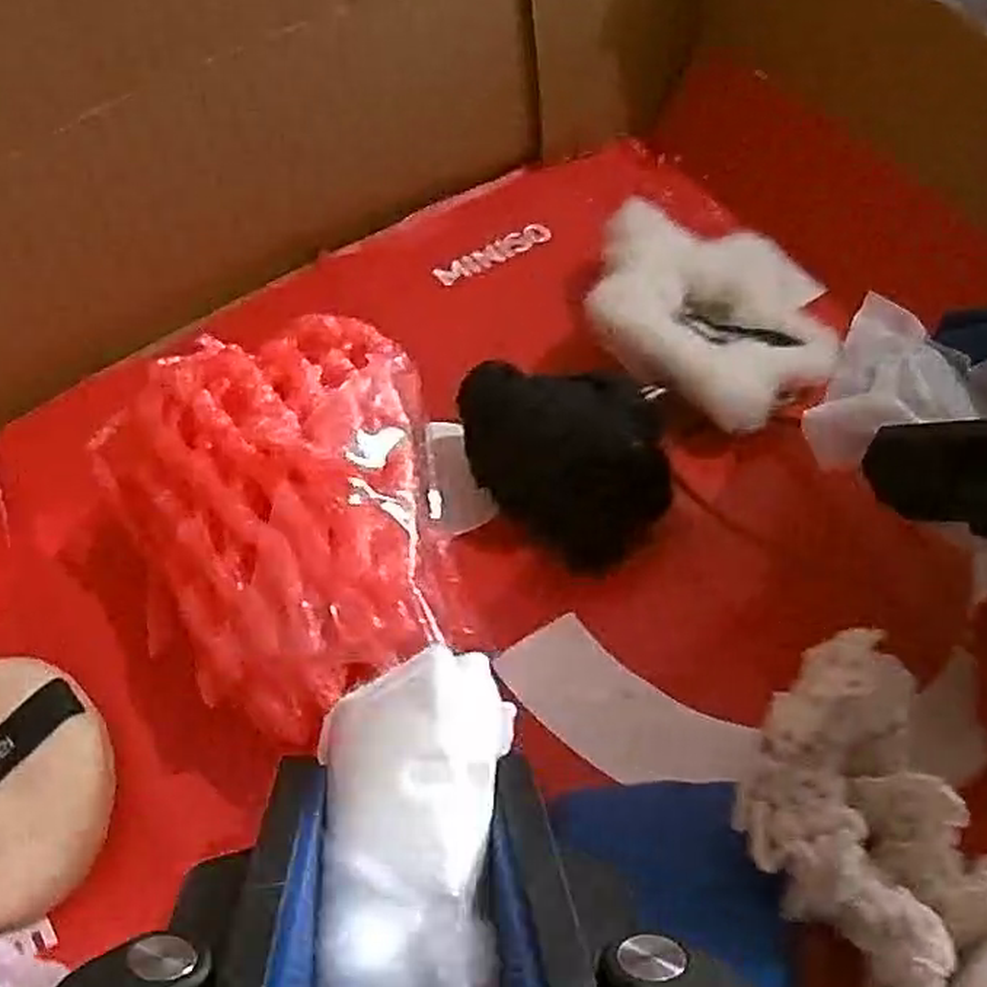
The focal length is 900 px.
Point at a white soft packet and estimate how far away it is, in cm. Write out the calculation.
Pixel: (409, 747)
Edge pixels: (323, 850), (485, 856)
Size in the image = sqrt((485 - 323)^2 + (856 - 850)^2) = 162 px
Actual size ≈ 1.9 cm
Depth = focal length * actual size / size in the image = 900 * 1.9 / 162 = 10.6 cm
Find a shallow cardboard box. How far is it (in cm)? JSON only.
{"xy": [168, 31], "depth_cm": 15.8}
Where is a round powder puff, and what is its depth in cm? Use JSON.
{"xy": [29, 826], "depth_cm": 14.7}
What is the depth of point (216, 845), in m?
0.152
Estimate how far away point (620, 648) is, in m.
0.164
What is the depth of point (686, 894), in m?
0.125
